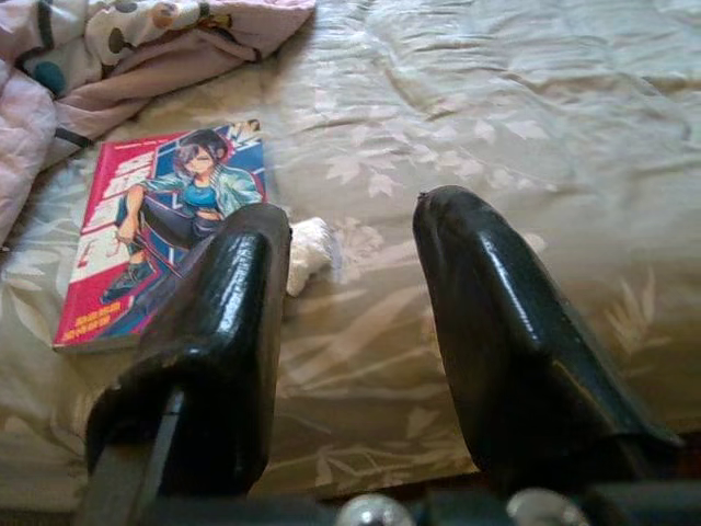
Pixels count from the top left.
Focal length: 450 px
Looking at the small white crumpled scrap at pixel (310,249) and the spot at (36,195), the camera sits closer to the small white crumpled scrap at pixel (310,249).
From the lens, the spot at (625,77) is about 47.4 centimetres away.
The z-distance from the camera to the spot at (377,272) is 31.6 centimetres.
